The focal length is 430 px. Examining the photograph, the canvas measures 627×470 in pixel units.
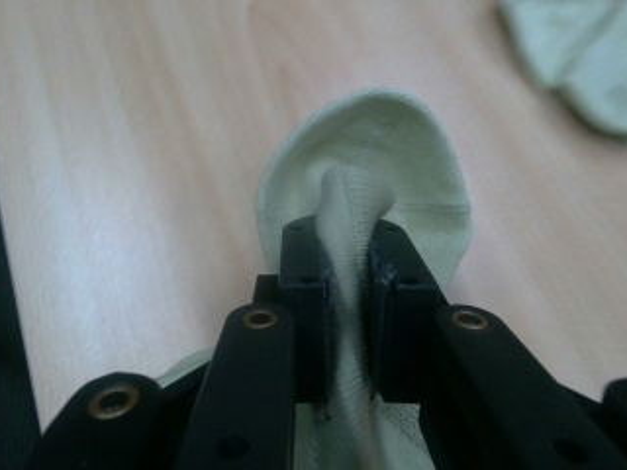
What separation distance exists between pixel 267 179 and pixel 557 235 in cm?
12.1

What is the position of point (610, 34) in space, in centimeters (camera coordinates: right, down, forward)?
(14.6, -9.9, 21.4)

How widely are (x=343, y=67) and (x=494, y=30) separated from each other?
0.260 feet

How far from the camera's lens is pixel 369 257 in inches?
3.47

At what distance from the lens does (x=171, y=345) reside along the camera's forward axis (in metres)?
0.14

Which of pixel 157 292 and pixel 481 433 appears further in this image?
pixel 157 292

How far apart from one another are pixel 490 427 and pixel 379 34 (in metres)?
0.19

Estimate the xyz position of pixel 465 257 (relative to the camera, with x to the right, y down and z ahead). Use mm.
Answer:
(58, 9, 167)

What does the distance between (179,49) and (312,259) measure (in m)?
0.15

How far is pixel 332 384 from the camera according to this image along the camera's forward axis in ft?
0.27

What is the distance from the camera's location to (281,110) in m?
0.18

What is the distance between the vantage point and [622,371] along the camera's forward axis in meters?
0.16

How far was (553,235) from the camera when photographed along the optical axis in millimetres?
174

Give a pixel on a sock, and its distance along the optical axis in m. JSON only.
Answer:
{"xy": [373, 155], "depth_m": 0.136}

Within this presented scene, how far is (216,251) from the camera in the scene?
157 millimetres

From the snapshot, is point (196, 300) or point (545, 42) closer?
point (196, 300)

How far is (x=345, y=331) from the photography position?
86mm

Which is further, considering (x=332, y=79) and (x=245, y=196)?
(x=332, y=79)
